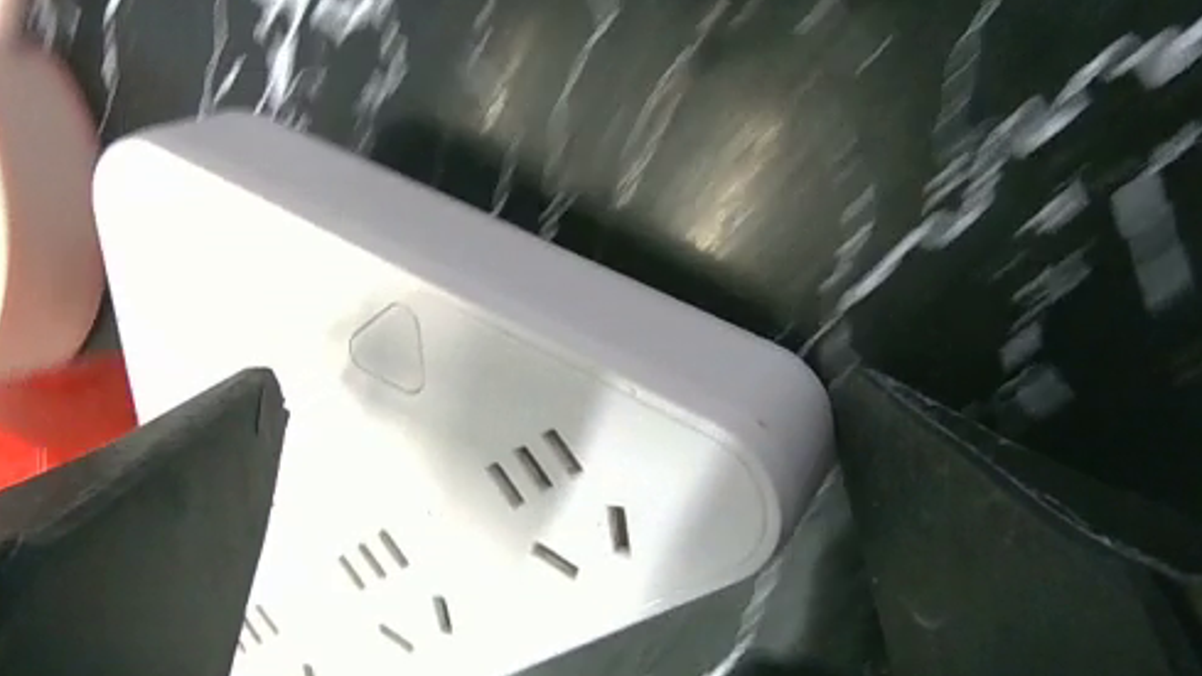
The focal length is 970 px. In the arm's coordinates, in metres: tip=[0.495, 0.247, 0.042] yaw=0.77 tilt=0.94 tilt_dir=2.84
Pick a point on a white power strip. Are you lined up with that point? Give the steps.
White power strip: pixel (539, 453)
Spot straight below the gripper: (556, 386)
Offset right in the image ≈ 0.003 m
Offset up in the image ≈ -0.008 m
Image right, in the arm's axes = (cos(yaw), sin(yaw)) = (cos(0.77), sin(0.77)) = (0.718, 0.696)
Image up, in the arm's axes = (-sin(yaw), cos(yaw)) = (-0.696, 0.718)
Move = offset right · image right + offset up · image up = 0.003 · (0.718, 0.696) + (-0.008) · (-0.696, 0.718) = (0.008, -0.004) m
New position = tip + move = (0.495, 0.247) + (0.008, -0.004) = (0.503, 0.243) m
Distance to move = √(0.008² + (-0.004)²) = 0.009 m
Lined up (within 0.02 m)? 0.009 < 0.02, so yes
